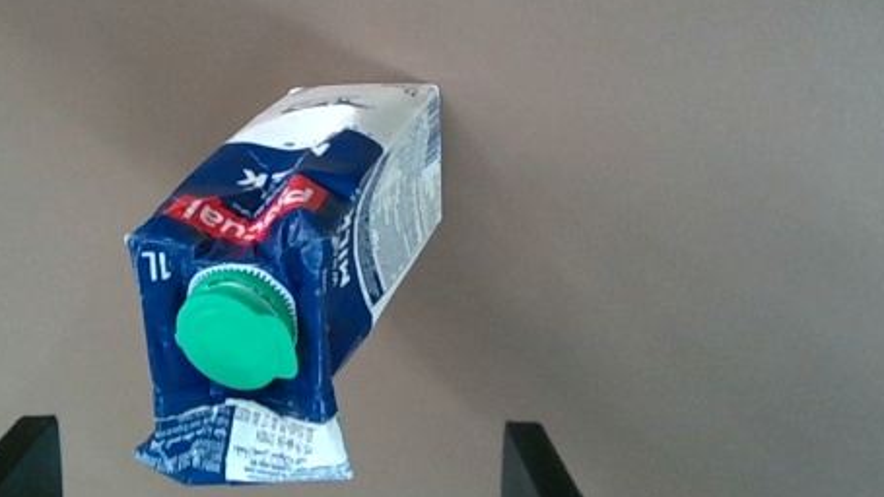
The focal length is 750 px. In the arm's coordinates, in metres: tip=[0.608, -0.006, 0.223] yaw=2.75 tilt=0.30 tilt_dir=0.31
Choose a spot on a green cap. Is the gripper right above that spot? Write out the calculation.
Green cap: pixel (238, 317)
Going straight down, the gripper lands at: (324, 361)
Gap right in the picture ≈ -0.020 m
Gap up in the picture ≈ 0.014 m
Picture right, in the arm's axes = (cos(yaw), sin(yaw)) = (cos(2.75), sin(2.75)) = (-0.924, 0.382)
Picture up, in the arm's axes = (-sin(yaw), cos(yaw)) = (-0.382, -0.924)
Move = gap right * picture right + gap up * picture up = -0.020 * (-0.924, 0.382) + 0.014 * (-0.382, -0.924) = (0.013, -0.021) m
Goal = tip + move = (0.608, -0.006) + (0.013, -0.021) = (0.621, -0.027) m
Distance to move = sqrt(0.013^2 + (-0.021)^2) = 0.025 m
Lined up (within 0.02 m)? 0.025 >= 0.02, so no
